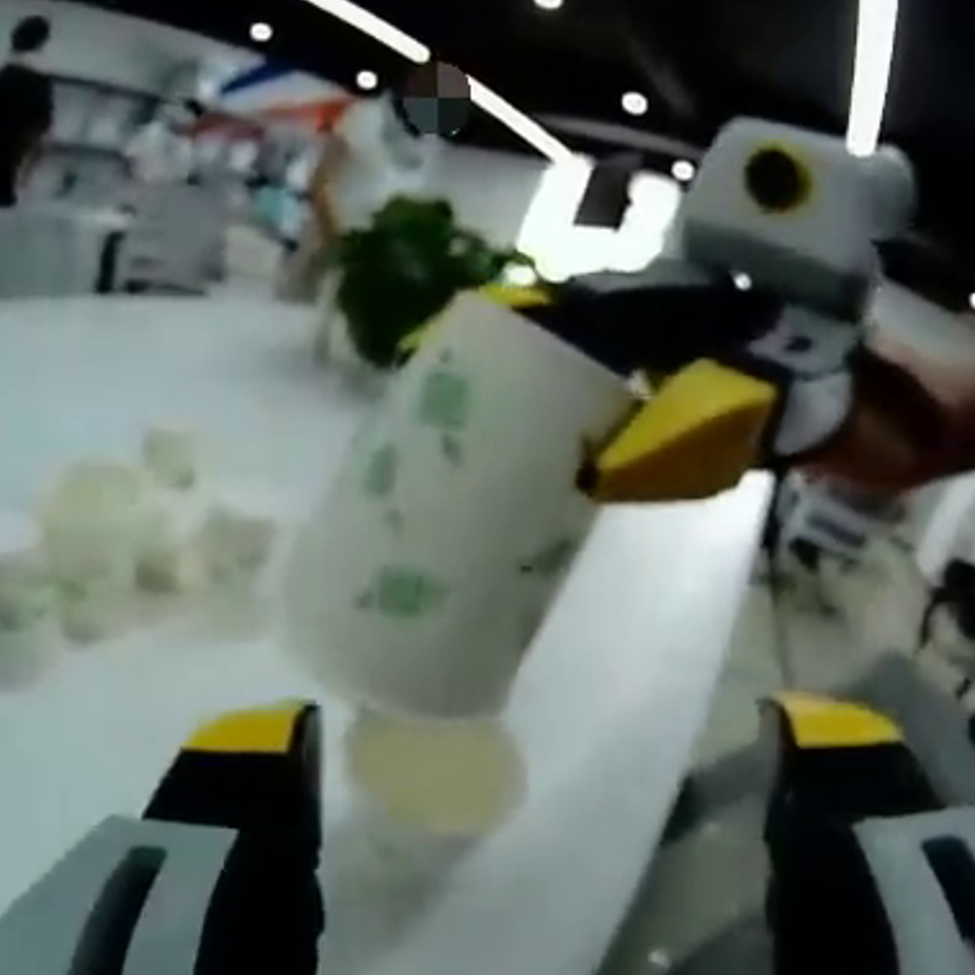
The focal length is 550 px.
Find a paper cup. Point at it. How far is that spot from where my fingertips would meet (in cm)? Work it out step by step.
Where the fingertips would meet: at (517, 684), depth ≈ 12.4 cm
Paper cup: at (428, 567), depth ≈ 10.9 cm
Ahead = object depth - fingertip depth = 10.9 - 12.4 = -1.5 cm
Right of the fingertips ≈ -1.8 cm
Down from the fingertips ≈ -3.1 cm
Straight-line distance = sqrt(ahead^2 + right^2 + down^2) = sqrt((-1.5)^2 + (-1.8)^2 + (-3.1)^2) = 3.9 cm
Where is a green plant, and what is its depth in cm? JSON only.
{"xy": [405, 263], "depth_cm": 68.1}
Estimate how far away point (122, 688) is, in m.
0.222
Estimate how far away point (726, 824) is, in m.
0.271
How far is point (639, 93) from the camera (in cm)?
353.6
